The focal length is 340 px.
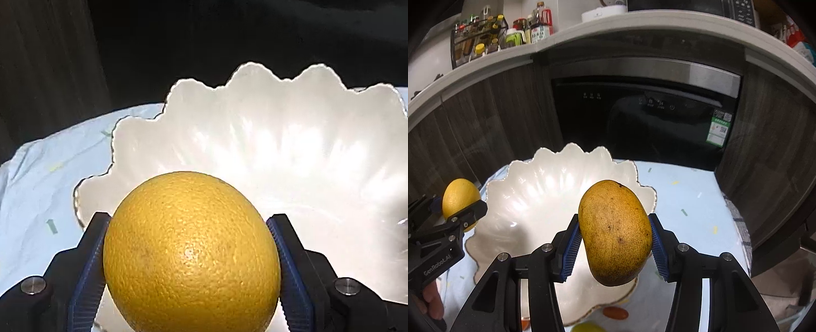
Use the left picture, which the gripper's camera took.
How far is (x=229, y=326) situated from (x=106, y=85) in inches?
24.71

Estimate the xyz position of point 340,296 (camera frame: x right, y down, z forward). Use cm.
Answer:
(3.2, 3.1, 7.3)

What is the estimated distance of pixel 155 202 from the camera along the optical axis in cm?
9.1

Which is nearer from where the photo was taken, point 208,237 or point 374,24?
point 208,237

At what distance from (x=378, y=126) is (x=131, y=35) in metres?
0.43

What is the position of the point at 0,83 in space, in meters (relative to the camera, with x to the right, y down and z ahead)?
(-0.300, -0.116, 0.430)

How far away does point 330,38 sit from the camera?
0.43 metres

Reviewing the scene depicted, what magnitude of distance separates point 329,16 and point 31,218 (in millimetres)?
429

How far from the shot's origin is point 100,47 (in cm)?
57.4

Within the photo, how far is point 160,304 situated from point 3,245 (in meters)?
0.22

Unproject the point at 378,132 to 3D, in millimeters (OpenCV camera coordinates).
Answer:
(149, -25, 264)

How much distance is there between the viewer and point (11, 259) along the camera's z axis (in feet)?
0.76

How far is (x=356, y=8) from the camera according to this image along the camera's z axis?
1.277ft

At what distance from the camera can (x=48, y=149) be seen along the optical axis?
316 mm

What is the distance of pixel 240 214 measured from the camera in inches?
3.59

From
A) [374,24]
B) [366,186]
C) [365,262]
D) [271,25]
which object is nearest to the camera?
[365,262]

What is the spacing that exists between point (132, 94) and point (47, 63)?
0.18 metres

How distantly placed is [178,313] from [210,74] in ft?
1.67

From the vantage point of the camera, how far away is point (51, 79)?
53.9cm

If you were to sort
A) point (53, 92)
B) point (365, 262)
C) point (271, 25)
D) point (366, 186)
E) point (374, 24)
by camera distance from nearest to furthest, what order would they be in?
point (365, 262) → point (366, 186) → point (374, 24) → point (271, 25) → point (53, 92)

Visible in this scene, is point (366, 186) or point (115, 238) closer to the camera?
point (115, 238)

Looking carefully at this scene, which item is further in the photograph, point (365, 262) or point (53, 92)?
point (53, 92)

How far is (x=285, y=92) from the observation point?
0.933 feet
